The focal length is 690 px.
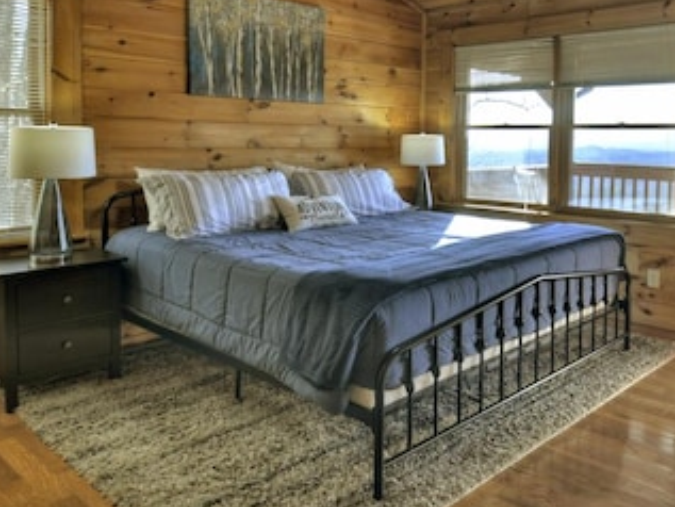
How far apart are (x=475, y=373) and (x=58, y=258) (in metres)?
2.16

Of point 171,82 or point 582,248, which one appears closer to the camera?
point 582,248

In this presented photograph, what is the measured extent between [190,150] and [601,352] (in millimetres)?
2840

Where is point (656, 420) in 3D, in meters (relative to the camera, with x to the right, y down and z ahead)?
(1.45, 0.76, 2.98)

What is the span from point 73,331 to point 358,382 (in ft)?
5.90

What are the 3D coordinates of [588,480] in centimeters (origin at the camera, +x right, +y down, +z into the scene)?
(94, 85, 250)

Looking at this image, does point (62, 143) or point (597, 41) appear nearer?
point (62, 143)

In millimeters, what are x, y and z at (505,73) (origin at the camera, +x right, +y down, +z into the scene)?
(1326, -1417, 5255)

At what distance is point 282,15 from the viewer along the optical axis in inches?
191

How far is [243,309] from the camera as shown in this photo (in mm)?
3010

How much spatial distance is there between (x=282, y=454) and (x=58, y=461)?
2.84 feet

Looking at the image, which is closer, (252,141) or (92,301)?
(92,301)

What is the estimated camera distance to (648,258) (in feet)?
14.6

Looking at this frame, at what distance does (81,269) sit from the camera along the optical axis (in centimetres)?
365

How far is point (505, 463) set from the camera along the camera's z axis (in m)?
2.67

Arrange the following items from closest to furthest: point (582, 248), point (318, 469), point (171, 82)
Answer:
point (318, 469)
point (582, 248)
point (171, 82)

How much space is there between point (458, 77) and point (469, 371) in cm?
312

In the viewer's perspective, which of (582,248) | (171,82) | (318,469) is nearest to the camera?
(318,469)

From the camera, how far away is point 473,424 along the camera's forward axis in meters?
2.98

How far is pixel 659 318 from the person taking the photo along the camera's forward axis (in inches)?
174

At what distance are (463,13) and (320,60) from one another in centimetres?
130

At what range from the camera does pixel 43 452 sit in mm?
3052

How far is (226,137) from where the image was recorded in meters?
4.74
